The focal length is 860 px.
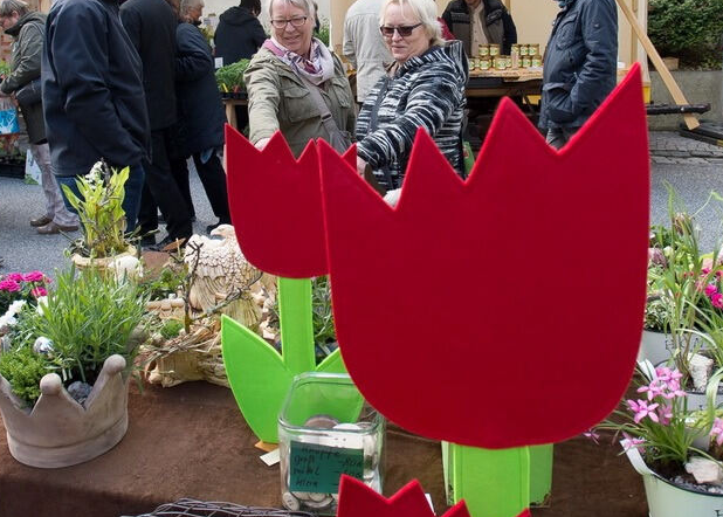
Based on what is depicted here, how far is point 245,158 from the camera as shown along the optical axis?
6.23 ft

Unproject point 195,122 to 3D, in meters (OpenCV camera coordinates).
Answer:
(-1.00, -0.82, 5.10)

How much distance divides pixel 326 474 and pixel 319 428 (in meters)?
0.09

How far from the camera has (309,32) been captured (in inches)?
138

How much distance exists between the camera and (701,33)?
1165 centimetres

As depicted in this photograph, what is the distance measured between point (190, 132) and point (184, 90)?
0.25 m

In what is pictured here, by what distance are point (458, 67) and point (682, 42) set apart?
9.95 metres

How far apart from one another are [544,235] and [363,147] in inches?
72.5

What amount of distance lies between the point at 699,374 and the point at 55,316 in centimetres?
142

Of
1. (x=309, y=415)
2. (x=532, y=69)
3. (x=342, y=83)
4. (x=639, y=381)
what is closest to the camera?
(x=309, y=415)

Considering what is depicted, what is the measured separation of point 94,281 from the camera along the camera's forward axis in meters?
2.07

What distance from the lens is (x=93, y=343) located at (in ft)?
6.46

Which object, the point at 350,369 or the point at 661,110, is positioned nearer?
the point at 350,369

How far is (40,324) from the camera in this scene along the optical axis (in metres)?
1.99

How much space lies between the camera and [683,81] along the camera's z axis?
11398mm

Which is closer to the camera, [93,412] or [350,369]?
[350,369]

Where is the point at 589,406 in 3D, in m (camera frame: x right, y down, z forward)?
(0.29, 0.19, 1.16)

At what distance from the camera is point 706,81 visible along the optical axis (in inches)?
447

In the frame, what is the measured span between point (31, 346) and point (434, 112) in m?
1.52

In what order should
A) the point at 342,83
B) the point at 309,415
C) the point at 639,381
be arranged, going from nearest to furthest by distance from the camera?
1. the point at 309,415
2. the point at 639,381
3. the point at 342,83

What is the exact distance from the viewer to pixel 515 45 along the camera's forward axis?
906 centimetres

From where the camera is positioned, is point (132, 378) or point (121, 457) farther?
point (132, 378)

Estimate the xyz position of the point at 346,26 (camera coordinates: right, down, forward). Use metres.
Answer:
(-0.11, -1.71, 6.32)
